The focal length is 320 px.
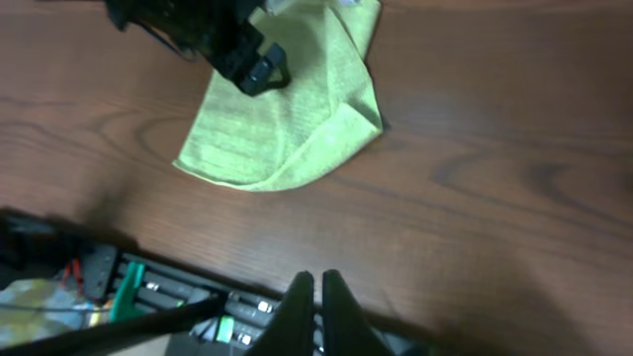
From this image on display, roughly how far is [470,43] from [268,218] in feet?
1.065

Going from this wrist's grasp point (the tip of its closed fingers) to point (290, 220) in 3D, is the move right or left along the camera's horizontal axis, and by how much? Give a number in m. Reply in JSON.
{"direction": "left", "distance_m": 0.029}

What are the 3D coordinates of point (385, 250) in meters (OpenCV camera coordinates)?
(0.079, 0.082, 0.355)

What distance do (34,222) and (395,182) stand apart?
1.827 feet

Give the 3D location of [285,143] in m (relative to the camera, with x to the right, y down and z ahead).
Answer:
(-0.037, -0.043, 0.418)

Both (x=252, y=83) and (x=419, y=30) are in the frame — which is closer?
(x=252, y=83)

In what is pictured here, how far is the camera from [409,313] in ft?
1.094

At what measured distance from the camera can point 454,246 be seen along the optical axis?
13.23 inches

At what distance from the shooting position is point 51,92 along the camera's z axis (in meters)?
0.590

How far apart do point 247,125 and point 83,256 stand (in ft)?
0.960

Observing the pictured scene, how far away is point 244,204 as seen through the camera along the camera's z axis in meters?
0.420

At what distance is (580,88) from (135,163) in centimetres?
58.2

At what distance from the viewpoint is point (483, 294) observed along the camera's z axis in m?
0.319

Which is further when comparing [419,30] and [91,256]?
[91,256]

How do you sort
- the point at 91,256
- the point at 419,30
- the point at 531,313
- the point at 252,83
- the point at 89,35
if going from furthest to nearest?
the point at 89,35 → the point at 91,256 → the point at 419,30 → the point at 252,83 → the point at 531,313

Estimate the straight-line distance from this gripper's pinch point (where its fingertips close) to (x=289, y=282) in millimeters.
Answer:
299

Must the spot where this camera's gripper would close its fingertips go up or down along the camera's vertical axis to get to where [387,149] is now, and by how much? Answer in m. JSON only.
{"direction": "up", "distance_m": 0.067}

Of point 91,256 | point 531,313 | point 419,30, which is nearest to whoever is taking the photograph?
point 531,313

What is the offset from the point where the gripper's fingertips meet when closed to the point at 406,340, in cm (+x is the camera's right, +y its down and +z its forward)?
(8.9, 12.1, 20.8)

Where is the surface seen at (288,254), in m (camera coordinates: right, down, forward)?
(-0.030, 0.094, 0.387)

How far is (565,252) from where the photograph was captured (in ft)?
1.006

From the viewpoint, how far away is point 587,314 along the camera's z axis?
0.955 feet

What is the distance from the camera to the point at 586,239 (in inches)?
11.98

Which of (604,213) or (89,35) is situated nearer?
(604,213)

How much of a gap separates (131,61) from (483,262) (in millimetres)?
605

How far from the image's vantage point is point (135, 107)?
0.517 m

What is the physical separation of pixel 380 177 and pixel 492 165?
119 mm
